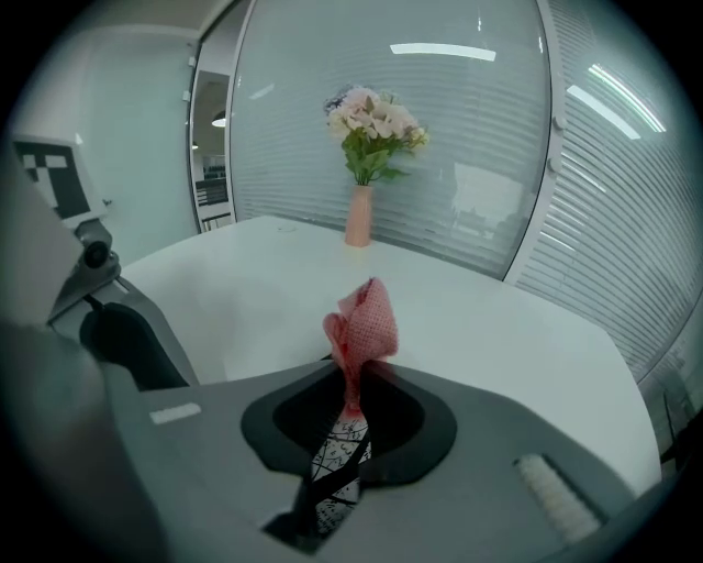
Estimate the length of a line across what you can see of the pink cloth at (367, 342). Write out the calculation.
Real size ≈ 4.3 cm
Edges: (332, 354), (396, 334)
Apparent size = √((396 − 332)² + (354 − 334)²) = 67 px
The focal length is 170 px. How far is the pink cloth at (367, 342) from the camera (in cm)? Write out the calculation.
Depth = focal length × real size / apparent size = 170 × 4.3 / 67 = 10.9 cm
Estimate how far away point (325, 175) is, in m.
0.395
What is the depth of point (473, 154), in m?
0.226
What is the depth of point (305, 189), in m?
0.442
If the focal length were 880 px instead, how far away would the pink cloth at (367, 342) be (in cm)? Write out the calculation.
Depth = focal length × real size / apparent size = 880 × 4.3 / 67 = 56.5 cm
